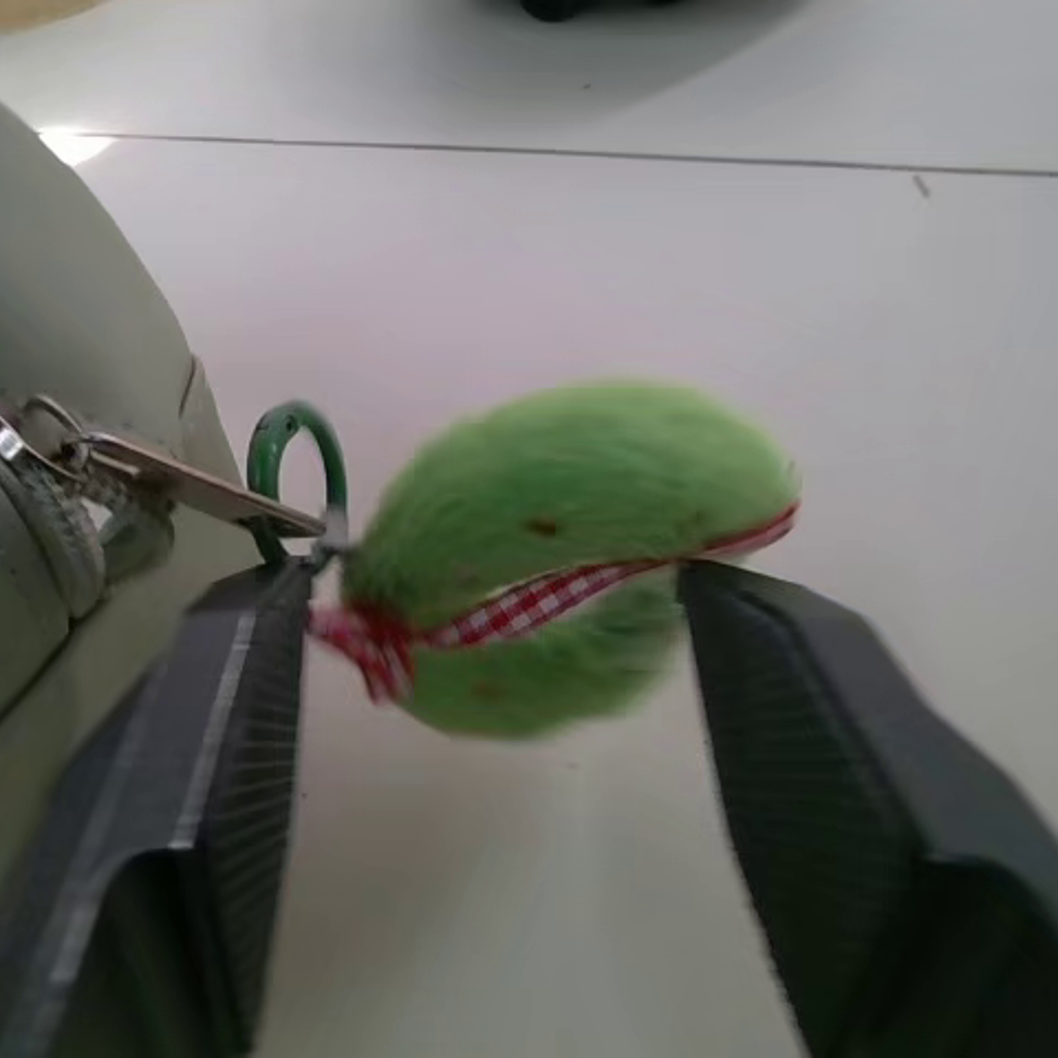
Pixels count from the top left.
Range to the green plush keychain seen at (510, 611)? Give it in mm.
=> 103mm
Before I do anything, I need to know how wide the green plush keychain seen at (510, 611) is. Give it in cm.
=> 5.1cm
